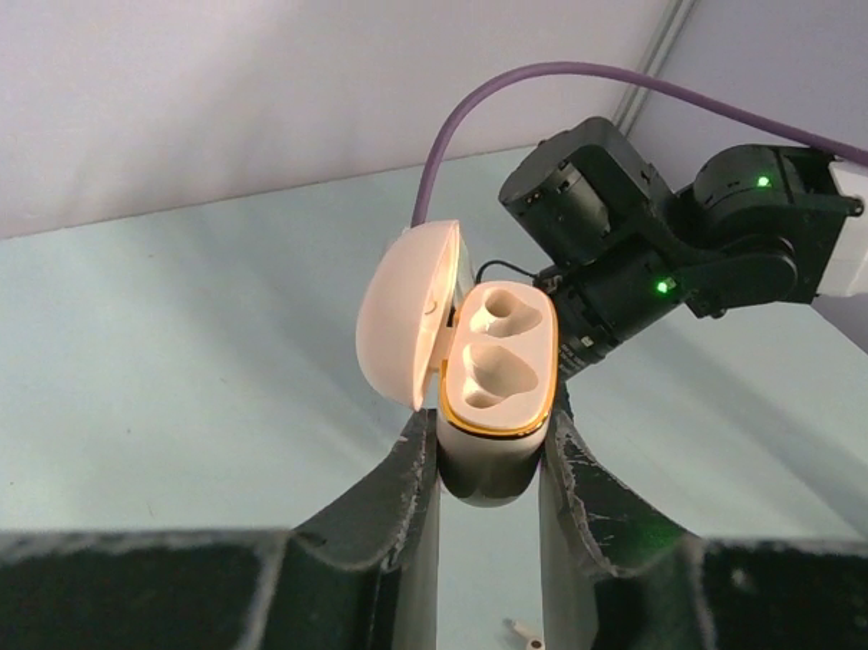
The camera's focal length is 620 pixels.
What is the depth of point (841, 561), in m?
0.036
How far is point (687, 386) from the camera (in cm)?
66.4
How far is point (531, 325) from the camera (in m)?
0.140
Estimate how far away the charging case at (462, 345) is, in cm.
13.5
